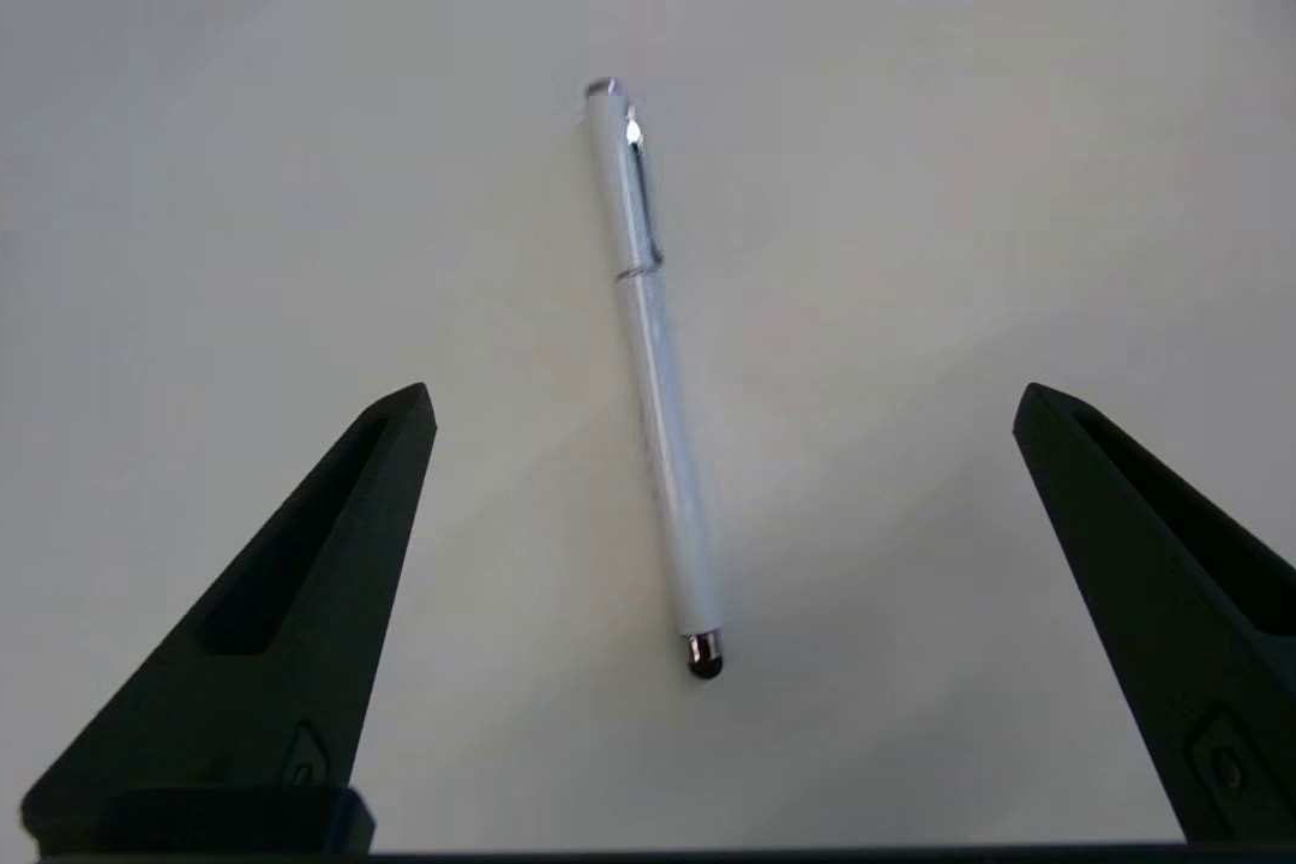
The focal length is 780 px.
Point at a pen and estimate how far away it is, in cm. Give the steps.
Position in the image: (654, 361)
Endpoints: (604, 78), (713, 677)
Size in the image = sqrt((713 - 604)^2 + (677 - 78)^2) = 609 px
True size: about 14.6 cm
Depth = focal length * true size / size in the image = 780 * 14.6 / 609 = 18.7 cm
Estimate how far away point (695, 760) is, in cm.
17.8
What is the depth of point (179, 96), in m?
0.200
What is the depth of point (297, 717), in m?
0.074
